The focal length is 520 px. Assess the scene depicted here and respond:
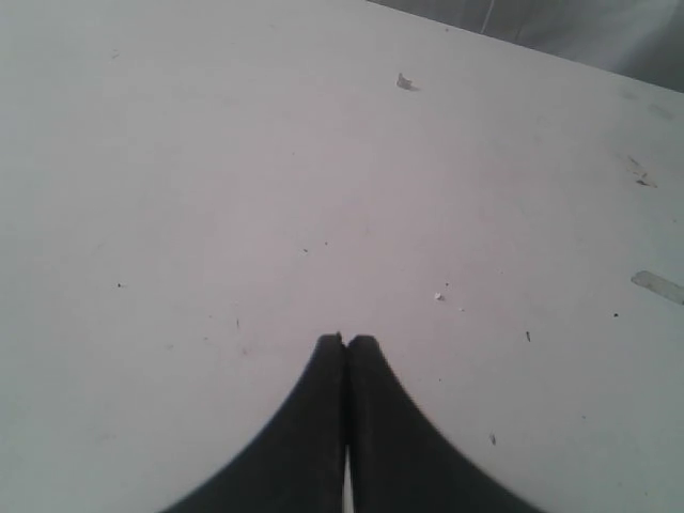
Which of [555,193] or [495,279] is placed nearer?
[495,279]

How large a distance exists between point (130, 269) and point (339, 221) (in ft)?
0.436

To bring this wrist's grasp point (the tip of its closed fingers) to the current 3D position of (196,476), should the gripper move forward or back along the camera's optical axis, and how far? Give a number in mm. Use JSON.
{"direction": "forward", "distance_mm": 97}

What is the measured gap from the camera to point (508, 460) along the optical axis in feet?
0.829

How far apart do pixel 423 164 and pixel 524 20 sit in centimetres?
43.4

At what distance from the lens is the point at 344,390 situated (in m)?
0.091

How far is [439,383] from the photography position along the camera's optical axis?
0.904 ft

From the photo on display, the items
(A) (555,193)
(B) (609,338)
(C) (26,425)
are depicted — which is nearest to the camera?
(C) (26,425)

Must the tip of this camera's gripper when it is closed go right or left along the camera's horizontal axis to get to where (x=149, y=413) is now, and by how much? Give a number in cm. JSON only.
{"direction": "left", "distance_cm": 8.5}

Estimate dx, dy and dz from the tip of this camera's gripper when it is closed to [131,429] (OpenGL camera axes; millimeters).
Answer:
(-90, -51, -106)

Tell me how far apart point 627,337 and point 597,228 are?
113mm

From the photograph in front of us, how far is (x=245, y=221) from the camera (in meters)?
0.332

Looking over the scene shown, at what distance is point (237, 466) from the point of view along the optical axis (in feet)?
0.229

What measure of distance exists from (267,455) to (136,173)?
0.306 meters

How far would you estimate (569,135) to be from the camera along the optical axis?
0.522m

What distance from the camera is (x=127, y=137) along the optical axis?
0.370 metres

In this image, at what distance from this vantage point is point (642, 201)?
0.458 meters

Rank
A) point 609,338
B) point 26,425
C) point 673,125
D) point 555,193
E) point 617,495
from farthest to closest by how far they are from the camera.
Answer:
point 673,125, point 555,193, point 609,338, point 617,495, point 26,425

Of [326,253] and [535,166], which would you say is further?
[535,166]

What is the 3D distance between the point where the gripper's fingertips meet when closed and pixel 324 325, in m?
0.167

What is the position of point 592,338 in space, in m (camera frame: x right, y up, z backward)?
(0.153, -0.064, -0.321)

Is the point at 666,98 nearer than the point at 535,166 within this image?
No

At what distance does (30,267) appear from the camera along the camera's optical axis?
0.274 meters

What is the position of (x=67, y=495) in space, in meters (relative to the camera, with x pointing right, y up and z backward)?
(-0.104, -0.100, -0.202)

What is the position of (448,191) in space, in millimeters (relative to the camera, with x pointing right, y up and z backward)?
(83, 32, -406)

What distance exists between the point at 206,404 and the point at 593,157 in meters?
0.422

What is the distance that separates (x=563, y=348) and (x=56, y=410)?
10.46 inches
